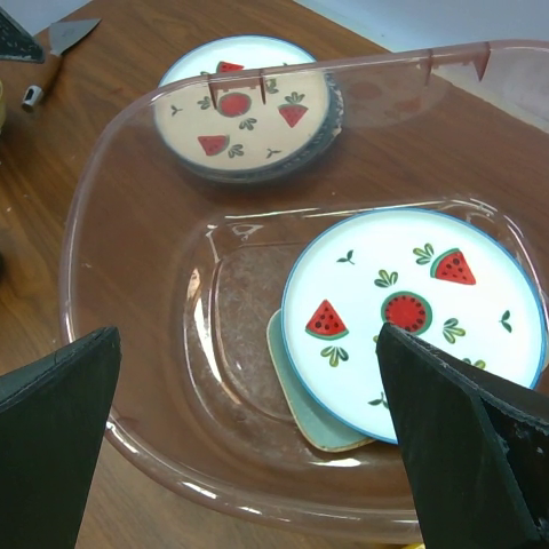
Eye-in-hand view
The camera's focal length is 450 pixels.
- Which half of the photo could be discarded by mistake without losing the white watermelon-motif plate at pixel (x=421, y=271), left or right? Answer in JSON.
- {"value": "left"}
- To centre the white watermelon-motif plate at pixel (x=421, y=271) by extending the frame, which side should I extend, right or left? Answer in JSON.
- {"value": "right"}
